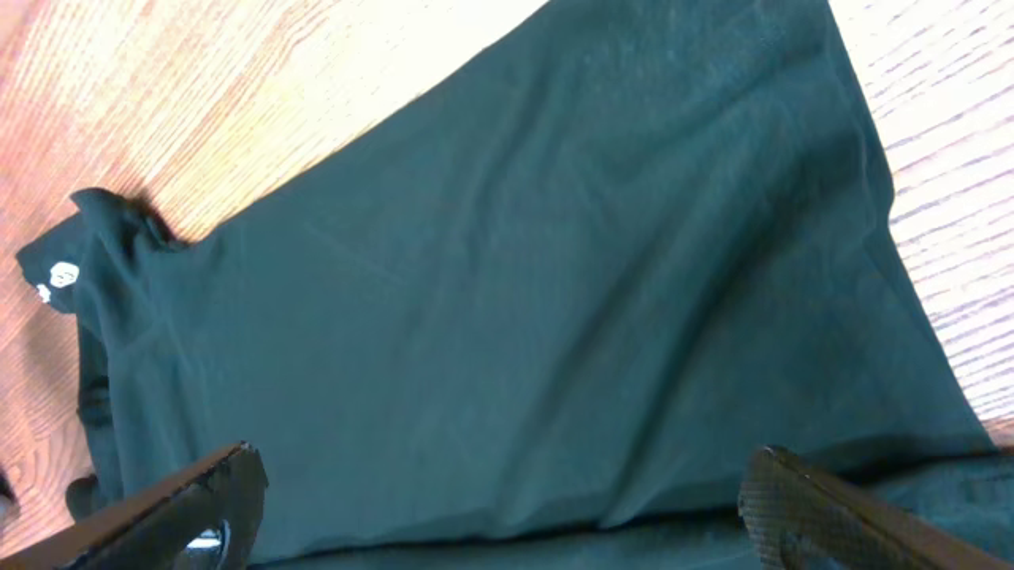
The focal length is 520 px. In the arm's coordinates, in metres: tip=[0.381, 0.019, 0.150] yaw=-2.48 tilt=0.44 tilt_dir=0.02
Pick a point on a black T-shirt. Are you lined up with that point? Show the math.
Black T-shirt: pixel (567, 295)
Where the gripper would land: (622, 303)
Gap right in the image ≈ -0.026 m
Gap up in the image ≈ 0.002 m
Image right, in the arm's axes = (cos(yaw), sin(yaw)) = (cos(-2.48), sin(-2.48)) = (-0.789, -0.614)
Image up, in the arm's axes = (-sin(yaw), cos(yaw)) = (0.614, -0.789)
Move = gap right × image right + gap up × image up = -0.026 × (-0.789, -0.614) + 0.002 × (0.614, -0.789) = (0.022, 0.014) m
New position = tip + move = (0.381, 0.019) + (0.022, 0.014) = (0.403, 0.033) m
Length of the move = √(0.022² + 0.014²) = 0.026 m
Lined up (within 0.02 m)? 0.026 ≥ 0.02, so no
